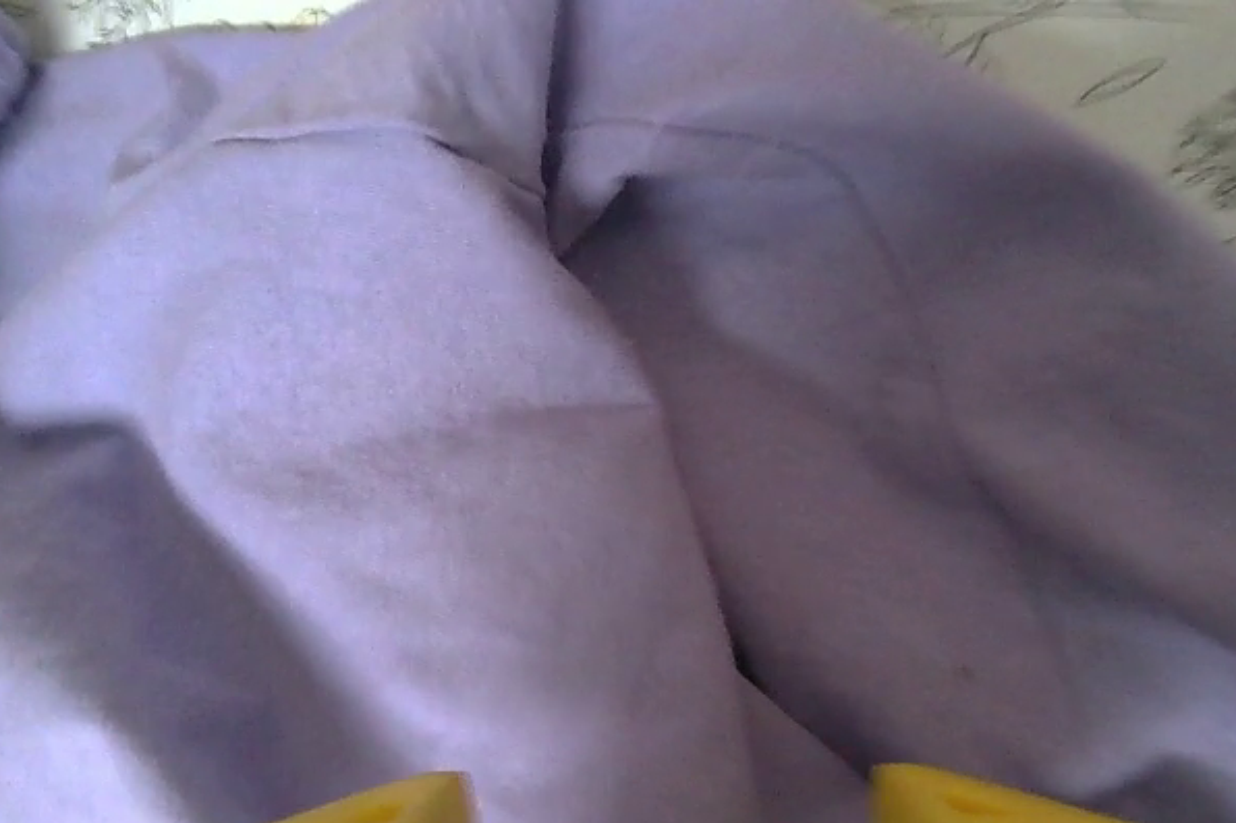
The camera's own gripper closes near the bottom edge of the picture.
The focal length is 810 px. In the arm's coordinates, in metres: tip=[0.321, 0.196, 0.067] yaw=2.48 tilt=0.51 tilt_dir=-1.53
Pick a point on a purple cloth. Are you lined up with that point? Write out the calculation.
Purple cloth: at (660, 322)
Where the gripper would land: (713, 755)
Gap right in the image ≈ -0.018 m
Gap up in the image ≈ 0.063 m
Image right, in the arm's axes = (cos(yaw), sin(yaw)) = (cos(2.48), sin(2.48)) = (-0.789, 0.614)
Image up, in the arm's axes = (-sin(yaw), cos(yaw)) = (-0.614, -0.789)
Move = gap right * image right + gap up * image up = -0.018 * (-0.789, 0.614) + 0.063 * (-0.614, -0.789) = (-0.024, -0.061) m
Target = tip + move = (0.321, 0.196) + (-0.024, -0.061) = (0.297, 0.135) m
Distance to move = sqrt((-0.024)^2 + (-0.061)^2) = 0.066 m
Lined up (within 0.02 m)? 0.066 >= 0.02, so no
